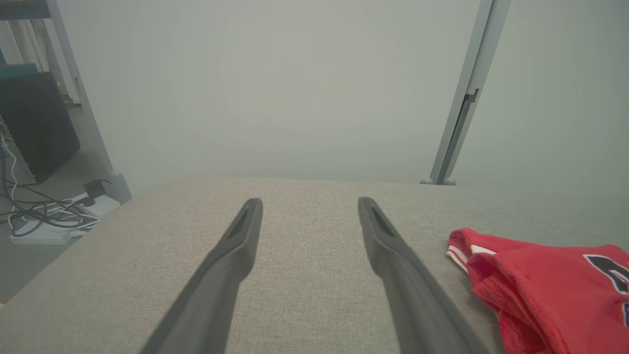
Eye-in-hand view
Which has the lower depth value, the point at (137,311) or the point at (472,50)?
the point at (137,311)
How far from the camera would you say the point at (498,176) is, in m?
0.738 meters
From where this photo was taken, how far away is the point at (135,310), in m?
0.206 meters
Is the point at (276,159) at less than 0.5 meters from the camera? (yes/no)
no
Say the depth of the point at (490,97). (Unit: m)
0.632 meters
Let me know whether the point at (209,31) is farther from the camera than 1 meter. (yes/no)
no
